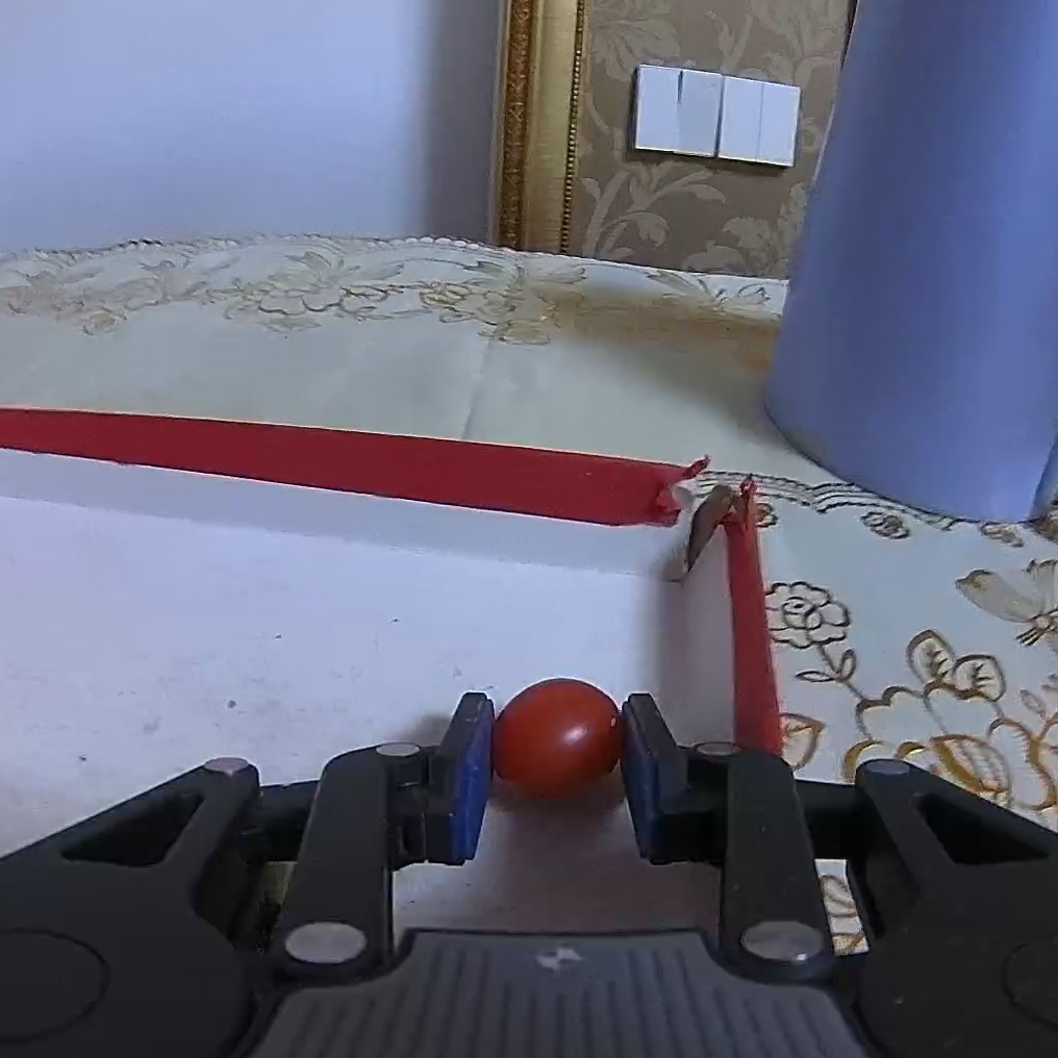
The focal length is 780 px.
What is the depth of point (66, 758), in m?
0.15
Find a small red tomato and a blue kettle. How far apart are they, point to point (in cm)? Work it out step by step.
Small red tomato: pixel (561, 728), depth: about 12.7 cm
Blue kettle: pixel (955, 352), depth: about 24.1 cm
Gap across the image: about 16.7 cm
Depth gap = 24.1 - 12.7 = 11.4 cm
Distance = sqrt(gap across the image^2 + depth gap^2) = sqrt(16.7^2 + 11.4^2) = 20.2 cm
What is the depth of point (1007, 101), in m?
0.20
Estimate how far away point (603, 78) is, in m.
0.66
